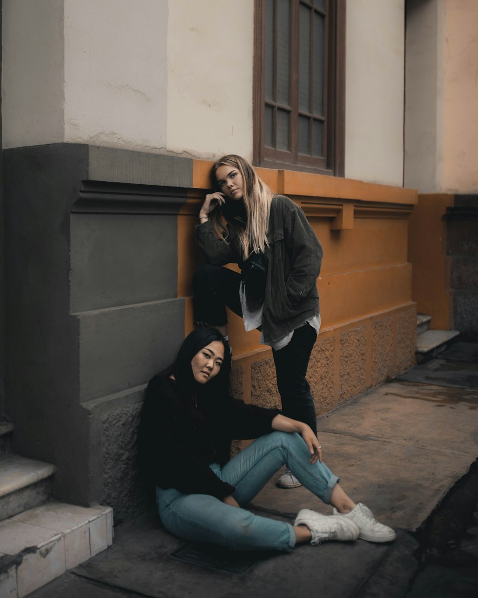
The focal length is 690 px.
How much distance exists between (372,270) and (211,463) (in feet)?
11.4

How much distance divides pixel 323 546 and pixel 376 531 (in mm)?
259

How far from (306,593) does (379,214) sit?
14.2ft

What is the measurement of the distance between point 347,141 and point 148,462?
3611 mm

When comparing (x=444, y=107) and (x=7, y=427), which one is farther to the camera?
(x=444, y=107)

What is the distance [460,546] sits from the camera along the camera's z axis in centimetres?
330

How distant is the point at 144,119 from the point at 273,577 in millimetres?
2282

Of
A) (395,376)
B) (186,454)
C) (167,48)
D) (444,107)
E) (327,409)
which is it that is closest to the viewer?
(186,454)

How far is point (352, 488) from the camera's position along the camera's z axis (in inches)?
156

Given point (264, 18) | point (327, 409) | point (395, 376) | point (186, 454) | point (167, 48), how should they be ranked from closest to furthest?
1. point (186, 454)
2. point (167, 48)
3. point (264, 18)
4. point (327, 409)
5. point (395, 376)

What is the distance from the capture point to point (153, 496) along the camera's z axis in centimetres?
359

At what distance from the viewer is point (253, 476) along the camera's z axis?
3311mm

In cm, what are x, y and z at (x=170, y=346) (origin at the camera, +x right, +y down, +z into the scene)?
(-37, 25, 376)

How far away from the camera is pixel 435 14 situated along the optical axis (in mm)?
8141

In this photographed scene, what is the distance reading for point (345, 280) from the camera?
5.79 m

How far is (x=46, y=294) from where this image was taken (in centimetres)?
321

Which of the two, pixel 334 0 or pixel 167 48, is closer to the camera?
pixel 167 48

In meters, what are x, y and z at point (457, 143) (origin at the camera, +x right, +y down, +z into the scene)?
(2.61, -1.86, 8.31)

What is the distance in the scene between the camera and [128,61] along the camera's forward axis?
3430 millimetres

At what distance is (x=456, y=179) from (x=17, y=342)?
6.40m

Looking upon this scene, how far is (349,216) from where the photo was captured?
223 inches

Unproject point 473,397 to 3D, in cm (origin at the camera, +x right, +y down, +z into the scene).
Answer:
(204, 86, 602)

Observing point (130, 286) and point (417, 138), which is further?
point (417, 138)
